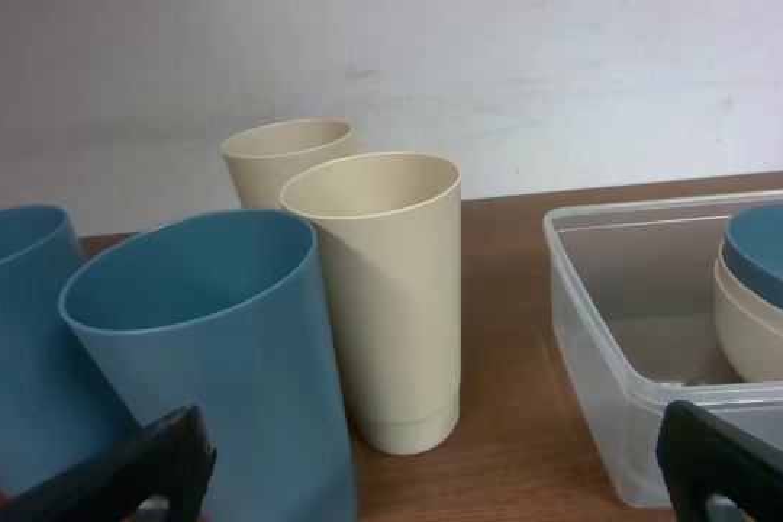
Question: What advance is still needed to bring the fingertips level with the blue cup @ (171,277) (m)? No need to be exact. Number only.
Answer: 0.12

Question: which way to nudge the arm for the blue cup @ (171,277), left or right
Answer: left

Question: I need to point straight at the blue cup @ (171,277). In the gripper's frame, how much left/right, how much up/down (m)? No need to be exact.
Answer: left by 0.12; down by 0.03

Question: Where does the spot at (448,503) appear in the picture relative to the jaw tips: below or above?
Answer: below

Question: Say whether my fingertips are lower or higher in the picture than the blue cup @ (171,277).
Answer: lower

